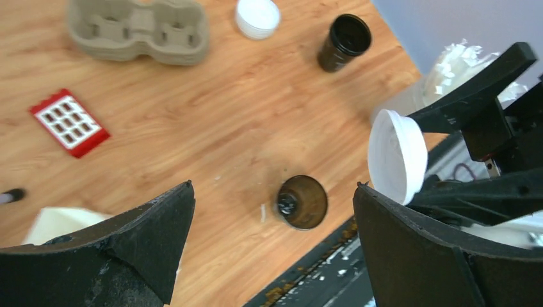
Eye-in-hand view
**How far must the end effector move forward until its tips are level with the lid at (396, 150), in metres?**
approximately 0.073 m

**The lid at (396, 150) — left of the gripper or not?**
no

